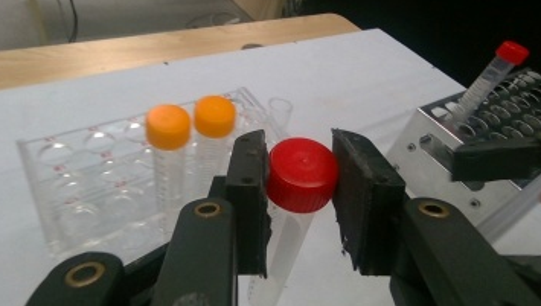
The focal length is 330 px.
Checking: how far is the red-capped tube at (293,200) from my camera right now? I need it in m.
0.098 m
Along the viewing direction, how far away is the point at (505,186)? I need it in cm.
25.6 cm
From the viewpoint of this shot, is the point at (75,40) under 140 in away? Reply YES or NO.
YES
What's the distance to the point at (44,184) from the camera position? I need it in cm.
17.1 cm
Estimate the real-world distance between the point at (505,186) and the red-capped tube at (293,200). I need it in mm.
236 mm
